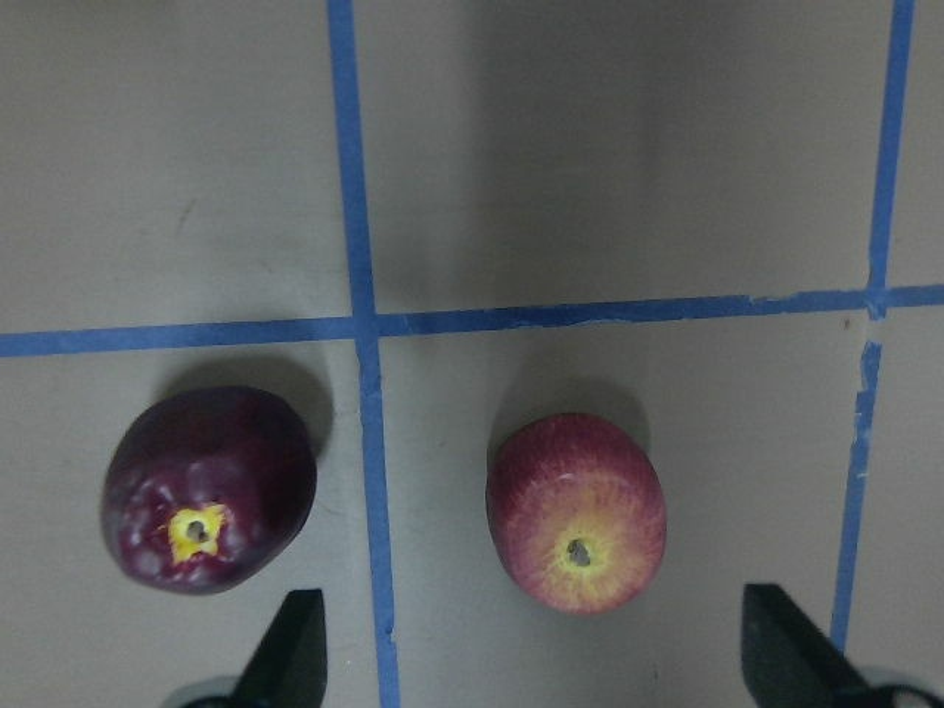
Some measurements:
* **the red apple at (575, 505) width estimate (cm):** 7.0
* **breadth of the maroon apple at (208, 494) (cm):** 7.5
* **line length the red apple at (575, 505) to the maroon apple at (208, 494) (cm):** 13.3
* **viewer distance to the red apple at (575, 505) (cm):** 26.3
